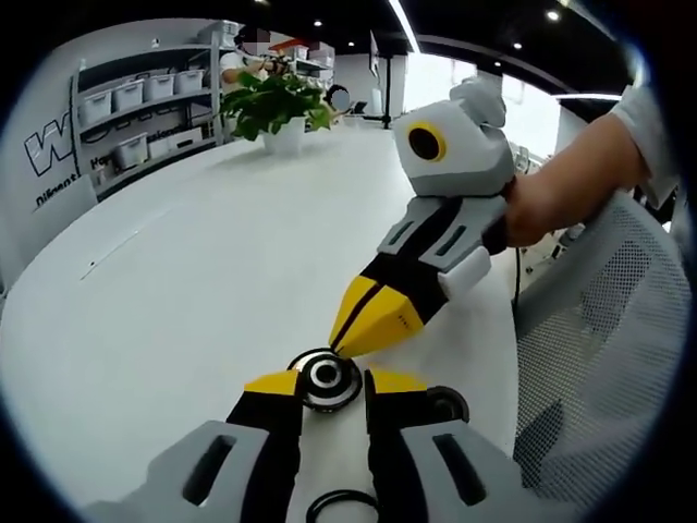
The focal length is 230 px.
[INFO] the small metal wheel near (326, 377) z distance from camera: 13.1 centimetres.
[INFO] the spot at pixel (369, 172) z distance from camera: 52.5 centimetres.
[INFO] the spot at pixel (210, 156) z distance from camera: 76.3 centimetres.
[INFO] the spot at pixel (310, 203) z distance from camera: 37.0 centimetres.
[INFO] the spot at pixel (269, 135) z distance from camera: 63.5 centimetres.
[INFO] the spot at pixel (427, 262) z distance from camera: 11.9 centimetres.
